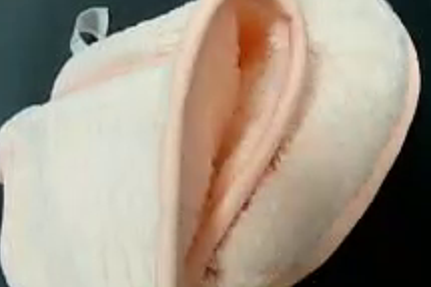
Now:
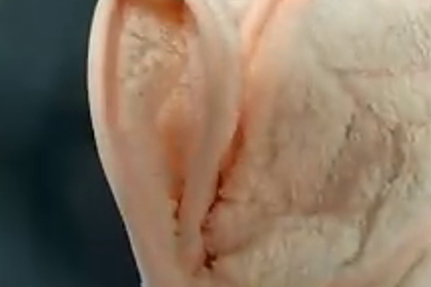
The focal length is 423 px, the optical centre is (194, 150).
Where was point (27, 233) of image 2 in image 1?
out of view
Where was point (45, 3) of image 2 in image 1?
out of view
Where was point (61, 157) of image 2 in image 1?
out of view
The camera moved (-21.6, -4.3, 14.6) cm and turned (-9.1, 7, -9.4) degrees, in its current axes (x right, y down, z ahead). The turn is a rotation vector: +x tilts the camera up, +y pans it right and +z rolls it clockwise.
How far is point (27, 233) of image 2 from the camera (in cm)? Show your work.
In image 1: out of view, so can't triangulate
Depth by eye ~ 38.0 cm
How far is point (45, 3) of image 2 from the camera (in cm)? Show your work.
In image 1: out of view, so can't triangulate
Depth by eye ~ 39.5 cm
